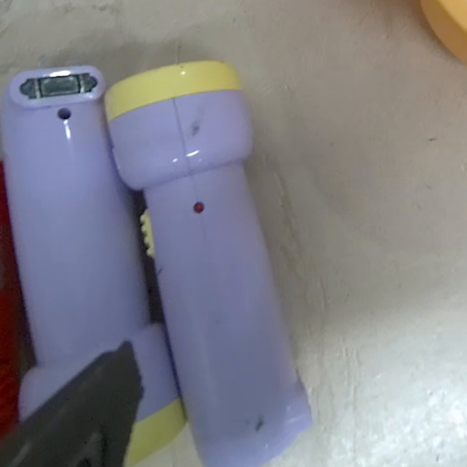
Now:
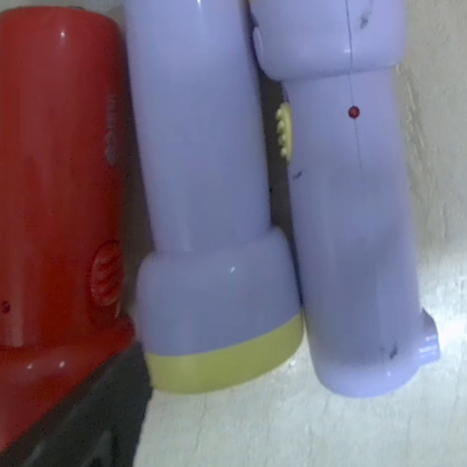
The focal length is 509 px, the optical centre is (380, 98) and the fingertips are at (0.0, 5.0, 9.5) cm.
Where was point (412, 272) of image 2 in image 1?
[277, 344]
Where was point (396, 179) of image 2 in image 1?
[250, 259]
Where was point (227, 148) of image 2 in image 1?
[97, 257]
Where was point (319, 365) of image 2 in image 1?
[201, 450]
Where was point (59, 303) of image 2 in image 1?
out of view
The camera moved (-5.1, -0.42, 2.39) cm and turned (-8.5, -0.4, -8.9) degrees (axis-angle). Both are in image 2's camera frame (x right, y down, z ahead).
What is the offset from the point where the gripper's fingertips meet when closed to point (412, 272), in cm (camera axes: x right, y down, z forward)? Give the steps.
In image 1: (277, 344)
Lens distortion: small
Without the rotation = (277, 344) rotated by (8.5, 0.4, 8.9) degrees = (257, 239)
Shift in x = 257 - 412 = -155 px
Pixels from centre = 257 - 380 = -123 px
Depth = (focal length * move right - pixels from centre * move ahead) / shift = (509 * (-5.1) - (-123) * 2.39) / (-155) = (-2595.9 - (-293.97)) / (-155) = -2301.93 / (-155) = 14.9 cm
Right of the camera: about 0.9 cm
Down from the camera: about 4.8 cm
Offset = (right, down, depth) - fingertips = (0.9, 4.8, 14.9) - (0.0, 5.0, 9.5) = (0.9, -0.2, 5.4) cm
Between the fingers? no
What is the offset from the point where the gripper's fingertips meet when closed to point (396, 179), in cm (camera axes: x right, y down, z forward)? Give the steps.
In image 1: (250, 259)
Lens distortion: small
Without the rotation = (250, 259) rotated by (8.5, 0.4, 8.9) degrees = (241, 158)
Shift in x = 241 - 396 = -155 px
Pixels from centre = 241 - 380 = -139 px
Depth = (focal length * move right - pixels from centre * move ahead) / shift = (509 * (-5.1) - (-139) * 2.39) / (-155) = (-2595.9 - (-332.21)) / (-155) = -2263.69 / (-155) = 14.6 cm
Right of the camera = (x - centre x) * depth / focal length = (396 - 380) * 14.6 / 509 = 0.5 cm
Down from the camera = (y - centre y) * depth / focal length = (179 - 98) * 14.6 / 509 = 2.3 cm
Offset = (right, down, depth) - fingertips = (0.5, 2.3, 14.6) - (0.0, 5.0, 9.5) = (0.5, -2.7, 5.1) cm
Between the fingers? no
